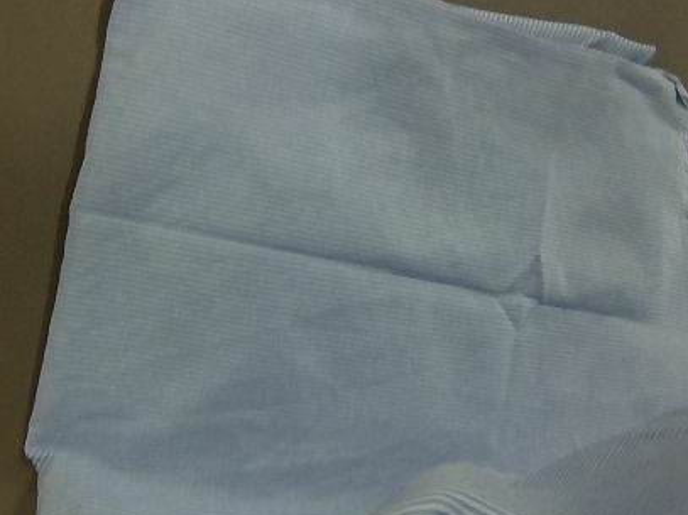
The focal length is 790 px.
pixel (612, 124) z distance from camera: 41.8 cm
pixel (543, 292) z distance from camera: 41.3 cm
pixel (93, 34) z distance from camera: 33.6 cm
